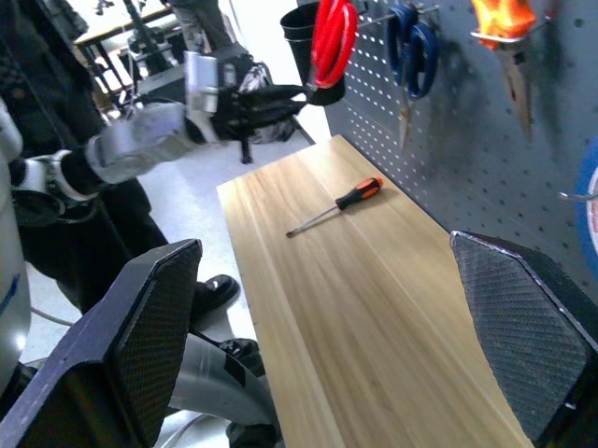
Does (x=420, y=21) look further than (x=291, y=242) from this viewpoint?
No

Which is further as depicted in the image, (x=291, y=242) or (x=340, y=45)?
(x=291, y=242)

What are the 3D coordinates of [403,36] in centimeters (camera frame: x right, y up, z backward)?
(10.2, 17.5, -34.7)

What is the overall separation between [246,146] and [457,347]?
0.329m

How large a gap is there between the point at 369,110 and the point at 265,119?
0.782 ft

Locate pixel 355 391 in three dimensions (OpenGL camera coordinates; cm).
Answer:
(6.1, -17.0, -37.1)

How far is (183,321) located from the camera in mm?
87

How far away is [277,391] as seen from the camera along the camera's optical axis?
39.8cm

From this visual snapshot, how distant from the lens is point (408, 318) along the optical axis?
41.7 centimetres

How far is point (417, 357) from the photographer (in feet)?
1.245

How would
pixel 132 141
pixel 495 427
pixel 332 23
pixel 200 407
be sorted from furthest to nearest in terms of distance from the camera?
pixel 200 407 → pixel 132 141 → pixel 332 23 → pixel 495 427

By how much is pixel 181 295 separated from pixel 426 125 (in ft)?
1.435

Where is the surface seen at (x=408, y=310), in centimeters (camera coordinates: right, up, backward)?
(13.2, -10.1, -42.6)

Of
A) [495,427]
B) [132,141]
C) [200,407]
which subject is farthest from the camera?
[200,407]

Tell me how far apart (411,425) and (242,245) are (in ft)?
1.181

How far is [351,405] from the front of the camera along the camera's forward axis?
361mm

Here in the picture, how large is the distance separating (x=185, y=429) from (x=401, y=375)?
2.923ft

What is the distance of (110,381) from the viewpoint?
0.196ft

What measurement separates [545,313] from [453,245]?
39mm

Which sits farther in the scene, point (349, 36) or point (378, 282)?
point (378, 282)

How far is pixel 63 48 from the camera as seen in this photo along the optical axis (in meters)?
0.799

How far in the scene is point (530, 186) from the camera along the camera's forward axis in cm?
33.5

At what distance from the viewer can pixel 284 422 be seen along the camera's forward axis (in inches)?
14.59
